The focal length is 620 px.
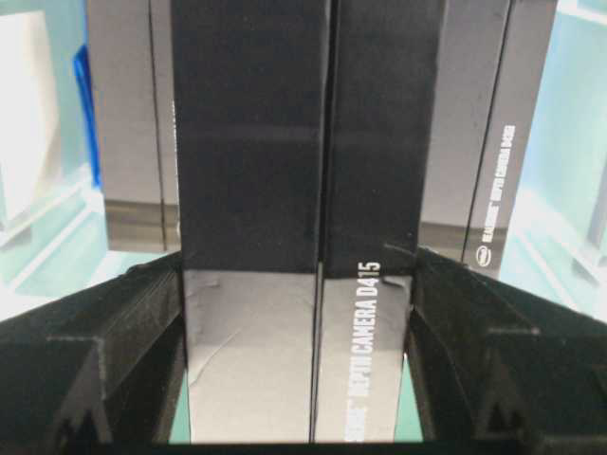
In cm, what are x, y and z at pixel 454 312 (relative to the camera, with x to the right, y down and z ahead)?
(2.7, 1.3, 10.9)

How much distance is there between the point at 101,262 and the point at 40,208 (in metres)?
0.044

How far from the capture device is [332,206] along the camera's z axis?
130 mm

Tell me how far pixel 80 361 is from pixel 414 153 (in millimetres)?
75

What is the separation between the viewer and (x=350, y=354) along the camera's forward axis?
5.80 inches

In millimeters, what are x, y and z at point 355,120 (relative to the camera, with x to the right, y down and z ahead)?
(11, -23, 123)

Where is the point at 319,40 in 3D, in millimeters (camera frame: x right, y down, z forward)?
(3, -37, 114)

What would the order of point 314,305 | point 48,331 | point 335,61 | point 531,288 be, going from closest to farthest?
point 48,331, point 335,61, point 314,305, point 531,288

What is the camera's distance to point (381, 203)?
5.12 inches

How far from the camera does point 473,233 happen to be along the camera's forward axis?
319 mm

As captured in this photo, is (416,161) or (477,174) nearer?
(416,161)

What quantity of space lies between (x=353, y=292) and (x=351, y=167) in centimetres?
3.0

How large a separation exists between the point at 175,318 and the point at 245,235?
0.023m

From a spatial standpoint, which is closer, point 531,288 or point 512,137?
point 512,137

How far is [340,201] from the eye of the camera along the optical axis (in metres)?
0.130

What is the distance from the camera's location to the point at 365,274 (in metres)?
0.137

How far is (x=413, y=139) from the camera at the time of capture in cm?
12.4

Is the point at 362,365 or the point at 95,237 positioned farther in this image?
the point at 95,237

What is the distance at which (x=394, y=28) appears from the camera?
115 mm

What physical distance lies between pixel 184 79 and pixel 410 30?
43 millimetres

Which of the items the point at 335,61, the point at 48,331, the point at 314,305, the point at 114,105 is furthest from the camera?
the point at 114,105

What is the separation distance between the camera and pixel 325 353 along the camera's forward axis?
147mm
